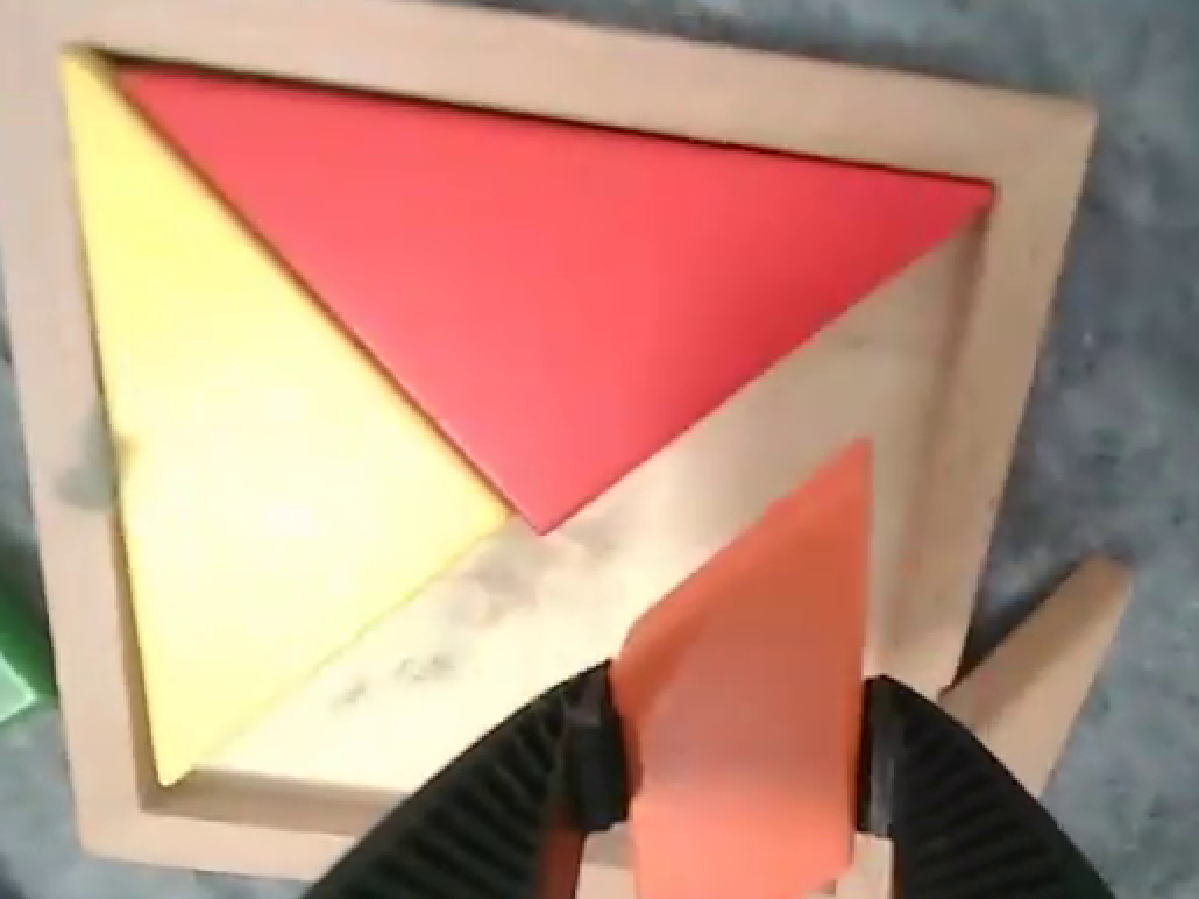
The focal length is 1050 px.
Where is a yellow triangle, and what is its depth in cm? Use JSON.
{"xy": [294, 501], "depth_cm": 13.4}
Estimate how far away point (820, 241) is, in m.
0.118
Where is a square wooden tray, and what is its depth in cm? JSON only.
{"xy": [962, 315], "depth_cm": 12.6}
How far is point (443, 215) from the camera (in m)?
0.117
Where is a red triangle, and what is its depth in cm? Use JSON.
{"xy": [569, 289], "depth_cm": 12.0}
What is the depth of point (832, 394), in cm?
13.3
